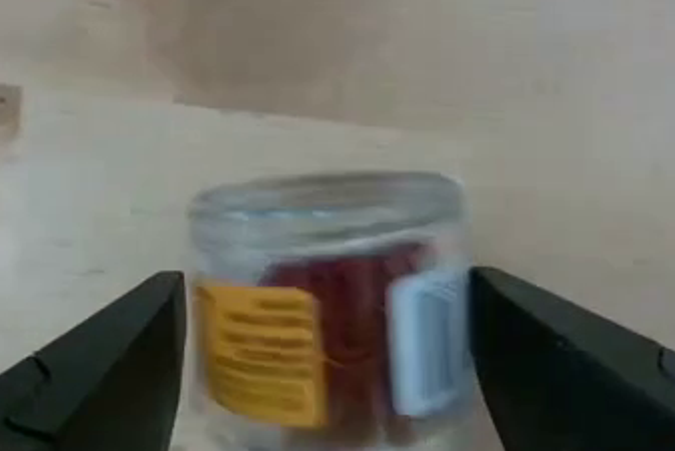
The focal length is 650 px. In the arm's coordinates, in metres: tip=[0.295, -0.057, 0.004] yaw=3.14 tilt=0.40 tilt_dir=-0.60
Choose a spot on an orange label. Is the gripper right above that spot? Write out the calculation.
Orange label: pixel (261, 319)
Where the gripper would land: (340, 305)
Gap right in the picture ≈ -0.003 m
Gap up in the picture ≈ 0.007 m (measured in the arm's xy plane; from this camera angle, the point appears below the landing spot)
Picture right, in the arm's axes = (cos(yaw), sin(yaw)) = (cos(3.14), sin(3.14)) = (-1.000, 0.002)
Picture up, in the arm's axes = (-sin(yaw), cos(yaw)) = (-0.002, -1.000)
Move = gap right * picture right + gap up * picture up = -0.003 * (-1.000, 0.002) + 0.007 * (-0.002, -1.000) = (0.003, -0.007) m
New position = tip + move = (0.295, -0.057) + (0.003, -0.007) = (0.298, -0.064) m
Length of the move = sqrt(0.003^2 + (-0.007)^2) = 0.008 m
Lined up (within 0.02 m)? 0.008 < 0.02, so yes
